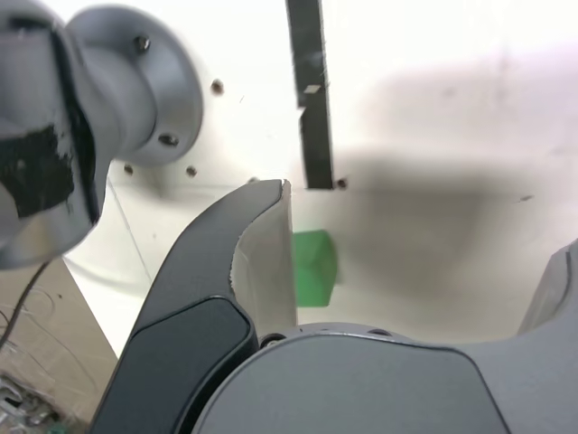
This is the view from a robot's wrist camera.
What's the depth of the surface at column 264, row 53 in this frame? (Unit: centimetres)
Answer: Approx. 21.1 cm.
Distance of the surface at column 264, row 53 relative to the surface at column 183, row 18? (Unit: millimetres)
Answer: Approx. 54 mm.
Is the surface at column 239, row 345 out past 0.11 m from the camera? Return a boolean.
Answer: False
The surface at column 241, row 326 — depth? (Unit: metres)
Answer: Approx. 0.067 m.
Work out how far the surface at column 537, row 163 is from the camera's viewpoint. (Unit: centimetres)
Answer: Approx. 20.1 cm.
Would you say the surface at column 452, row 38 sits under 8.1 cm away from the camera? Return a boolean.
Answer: False
